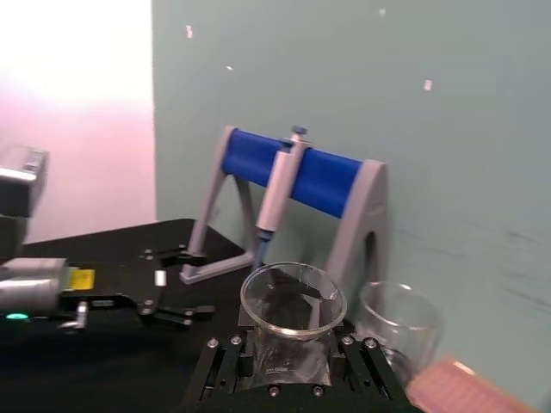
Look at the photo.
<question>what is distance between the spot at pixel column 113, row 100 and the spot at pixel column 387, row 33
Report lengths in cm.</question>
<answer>Around 80.2 centimeters, point to point.</answer>
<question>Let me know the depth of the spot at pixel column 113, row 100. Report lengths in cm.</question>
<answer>I'd estimate 95.4 centimeters.</answer>
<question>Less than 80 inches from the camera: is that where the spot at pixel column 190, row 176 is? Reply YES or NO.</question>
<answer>YES</answer>
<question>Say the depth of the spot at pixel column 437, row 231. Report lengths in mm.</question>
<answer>414 millimeters, roughly.</answer>
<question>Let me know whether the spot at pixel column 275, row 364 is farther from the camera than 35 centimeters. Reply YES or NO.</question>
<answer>NO</answer>
